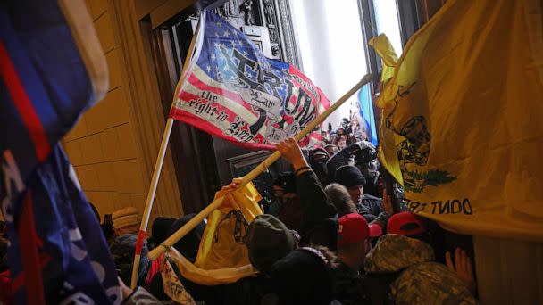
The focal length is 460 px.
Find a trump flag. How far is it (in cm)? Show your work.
Position in the image: (243, 90)
Endpoints: (187, 61), (318, 135)
Span in the image = √((318 − 187)² + (135 − 61)²) = 150 px
Physical span ≈ 107.0 cm
Depth = focal length × physical span ÷ span in the image = 460 × 107.0 ÷ 150 = 328.1 cm
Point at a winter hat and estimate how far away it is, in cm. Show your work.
Position in the image: (268, 242)
Endpoints: (261, 271), (275, 218)
Span in the image = √((275 − 261)² + (271 − 218)²) = 55 px
Physical span ≈ 25.8 cm
Depth = focal length × physical span ÷ span in the image = 460 × 25.8 ÷ 55 = 215.8 cm
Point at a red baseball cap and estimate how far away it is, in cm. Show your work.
Position in the image: (355, 229)
Endpoints: (338, 230), (381, 228)
Span in the image = √((381 − 338)² + (230 − 228)²) = 43 px
Physical span ≈ 23.2 cm
Depth = focal length × physical span ÷ span in the image = 460 × 23.2 ÷ 43 = 248.2 cm
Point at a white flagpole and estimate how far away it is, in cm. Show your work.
Position in the image: (162, 153)
Endpoints: (130, 287), (203, 12)
Span in the image = √((203 − 130)² + (287 − 12)²) = 285 px
Physical span ≈ 170.0 cm
Depth = focal length × physical span ÷ span in the image = 460 × 170.0 ÷ 285 = 274.4 cm
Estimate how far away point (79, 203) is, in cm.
141.7
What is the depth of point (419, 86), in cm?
206.5
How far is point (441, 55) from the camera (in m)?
2.000
